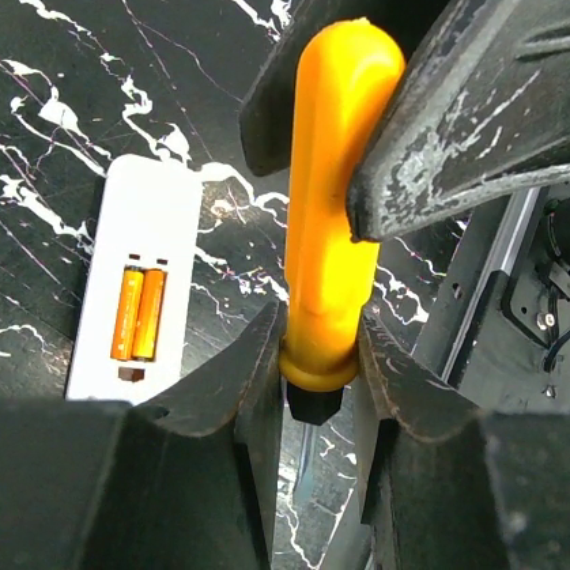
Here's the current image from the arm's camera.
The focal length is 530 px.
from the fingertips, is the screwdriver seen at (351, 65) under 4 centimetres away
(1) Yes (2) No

(2)

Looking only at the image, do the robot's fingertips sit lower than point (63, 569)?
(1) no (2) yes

(1)

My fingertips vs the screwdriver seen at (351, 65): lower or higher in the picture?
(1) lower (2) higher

(1)

